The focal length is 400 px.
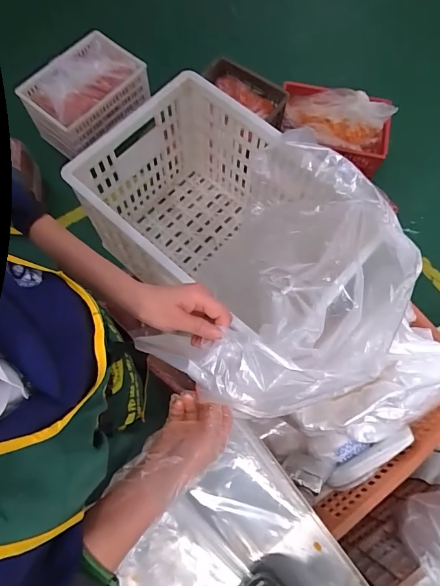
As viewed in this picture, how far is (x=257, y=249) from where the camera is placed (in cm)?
67.5

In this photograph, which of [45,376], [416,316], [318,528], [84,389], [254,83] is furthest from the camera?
[254,83]

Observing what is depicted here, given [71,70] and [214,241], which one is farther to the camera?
[71,70]

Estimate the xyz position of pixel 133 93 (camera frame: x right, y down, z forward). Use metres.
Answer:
(-0.362, -0.835, 1.663)

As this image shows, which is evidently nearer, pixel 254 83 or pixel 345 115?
pixel 254 83

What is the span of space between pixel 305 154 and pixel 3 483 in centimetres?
61.6

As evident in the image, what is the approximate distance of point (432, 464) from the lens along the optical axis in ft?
3.529

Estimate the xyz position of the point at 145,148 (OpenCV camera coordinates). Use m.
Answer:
(-0.143, -0.275, 0.759)

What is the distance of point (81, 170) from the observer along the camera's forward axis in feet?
2.146

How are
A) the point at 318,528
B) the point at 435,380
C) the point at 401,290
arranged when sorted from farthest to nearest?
the point at 435,380, the point at 318,528, the point at 401,290

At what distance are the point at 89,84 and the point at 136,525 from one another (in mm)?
1621

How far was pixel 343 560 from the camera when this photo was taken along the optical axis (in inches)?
23.82

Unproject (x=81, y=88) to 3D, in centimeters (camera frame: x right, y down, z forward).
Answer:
(-54.6, -80.7, 157.1)

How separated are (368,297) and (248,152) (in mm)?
375

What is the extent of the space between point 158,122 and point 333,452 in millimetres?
770

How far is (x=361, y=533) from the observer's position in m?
1.011

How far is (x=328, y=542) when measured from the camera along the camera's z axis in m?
0.611

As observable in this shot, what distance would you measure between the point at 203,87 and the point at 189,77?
30 mm

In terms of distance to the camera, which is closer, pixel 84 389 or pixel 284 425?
pixel 84 389

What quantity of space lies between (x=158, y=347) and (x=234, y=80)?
117.5 centimetres

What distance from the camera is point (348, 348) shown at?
532 mm

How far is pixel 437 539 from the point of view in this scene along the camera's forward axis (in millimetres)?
722

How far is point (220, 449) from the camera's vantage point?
0.511 metres
